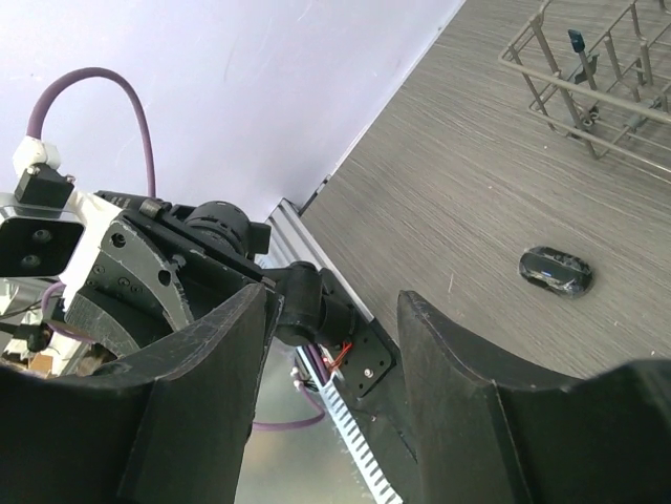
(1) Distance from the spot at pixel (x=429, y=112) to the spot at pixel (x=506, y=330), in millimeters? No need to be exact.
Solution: 342 millimetres
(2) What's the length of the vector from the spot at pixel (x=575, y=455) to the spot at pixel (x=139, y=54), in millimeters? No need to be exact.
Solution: 657 millimetres
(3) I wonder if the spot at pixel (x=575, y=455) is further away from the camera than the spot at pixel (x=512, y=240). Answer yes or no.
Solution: no
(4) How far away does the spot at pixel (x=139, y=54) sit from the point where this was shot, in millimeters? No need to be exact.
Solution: 554 millimetres
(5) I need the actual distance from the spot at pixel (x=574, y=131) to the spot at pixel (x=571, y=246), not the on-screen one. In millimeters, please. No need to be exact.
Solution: 118 millimetres
